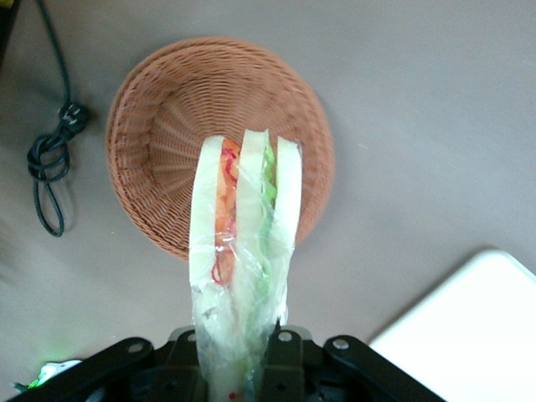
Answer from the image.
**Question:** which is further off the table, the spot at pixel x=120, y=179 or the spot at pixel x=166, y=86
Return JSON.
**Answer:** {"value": "spot at pixel x=120, y=179"}

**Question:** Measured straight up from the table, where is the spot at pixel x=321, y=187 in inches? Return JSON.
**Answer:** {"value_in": 2.2}

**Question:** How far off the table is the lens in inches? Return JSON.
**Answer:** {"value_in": 17.5}

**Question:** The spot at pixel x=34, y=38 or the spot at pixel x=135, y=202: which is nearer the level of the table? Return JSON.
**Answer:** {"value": "spot at pixel x=34, y=38"}

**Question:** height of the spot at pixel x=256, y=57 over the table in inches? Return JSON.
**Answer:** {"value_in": 2.2}

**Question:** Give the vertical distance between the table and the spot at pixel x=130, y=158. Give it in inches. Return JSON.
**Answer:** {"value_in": 1.3}

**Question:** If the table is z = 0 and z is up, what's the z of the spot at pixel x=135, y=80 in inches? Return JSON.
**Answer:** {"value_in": 2.1}

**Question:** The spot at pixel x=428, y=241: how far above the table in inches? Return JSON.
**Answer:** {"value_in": 0.0}

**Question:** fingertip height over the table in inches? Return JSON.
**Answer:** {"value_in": 12.2}

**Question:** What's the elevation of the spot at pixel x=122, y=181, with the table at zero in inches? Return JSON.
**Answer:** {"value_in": 1.9}

